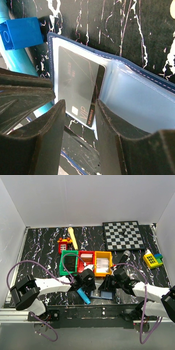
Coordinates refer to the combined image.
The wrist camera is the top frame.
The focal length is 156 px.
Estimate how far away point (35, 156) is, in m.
0.056
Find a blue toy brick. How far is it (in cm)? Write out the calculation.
Location: (20, 33)
Edge pixels: (1, 37), (40, 28)
Size in pixels = sqrt((40 - 1)^2 + (37 - 28)^2) = 40 px
Physical size ≈ 4.8 cm
Distance from the camera = focal length * physical size / size in pixels = 156 * 4.8 / 40 = 18.7 cm
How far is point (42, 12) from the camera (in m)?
0.184
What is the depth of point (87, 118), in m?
0.178
